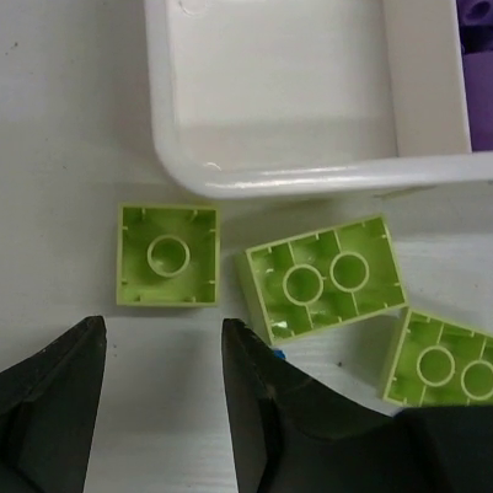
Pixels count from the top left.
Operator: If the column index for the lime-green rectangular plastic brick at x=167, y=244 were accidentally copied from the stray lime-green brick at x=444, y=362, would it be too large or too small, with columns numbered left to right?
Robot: too large
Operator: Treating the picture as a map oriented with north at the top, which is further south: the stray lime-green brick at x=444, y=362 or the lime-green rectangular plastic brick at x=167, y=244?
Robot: the stray lime-green brick
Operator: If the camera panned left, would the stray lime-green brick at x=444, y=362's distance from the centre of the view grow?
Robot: yes
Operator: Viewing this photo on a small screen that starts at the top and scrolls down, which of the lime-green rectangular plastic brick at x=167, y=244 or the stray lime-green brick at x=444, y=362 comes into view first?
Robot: the lime-green rectangular plastic brick
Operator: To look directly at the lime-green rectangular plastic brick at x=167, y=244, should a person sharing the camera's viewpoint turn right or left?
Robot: left
